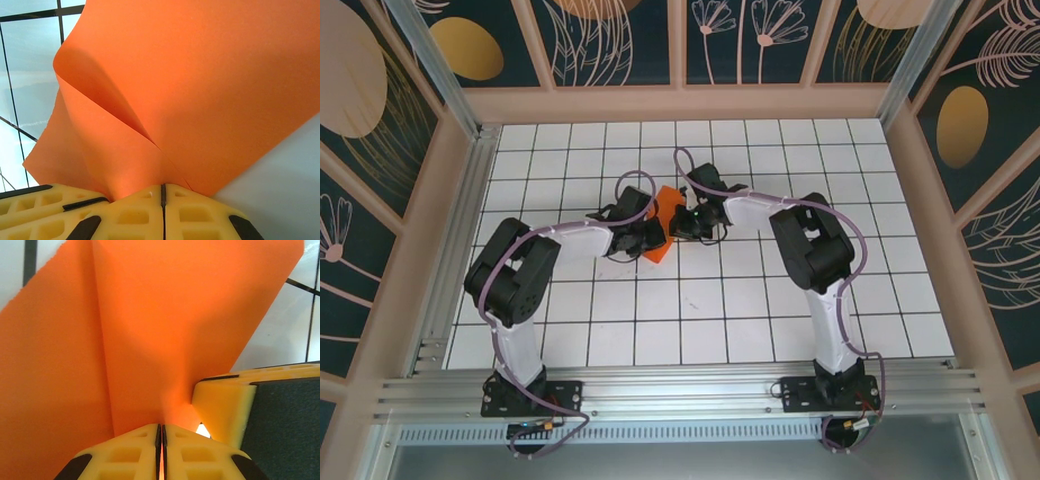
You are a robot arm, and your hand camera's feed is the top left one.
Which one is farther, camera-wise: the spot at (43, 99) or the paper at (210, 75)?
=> spot at (43, 99)
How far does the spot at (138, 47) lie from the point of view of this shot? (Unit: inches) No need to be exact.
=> 3
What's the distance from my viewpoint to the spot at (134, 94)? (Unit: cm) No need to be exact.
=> 9
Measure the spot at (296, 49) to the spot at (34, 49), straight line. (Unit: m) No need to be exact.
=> 0.16
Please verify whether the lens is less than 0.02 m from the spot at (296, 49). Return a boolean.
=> False
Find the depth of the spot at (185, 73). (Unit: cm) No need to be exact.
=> 7
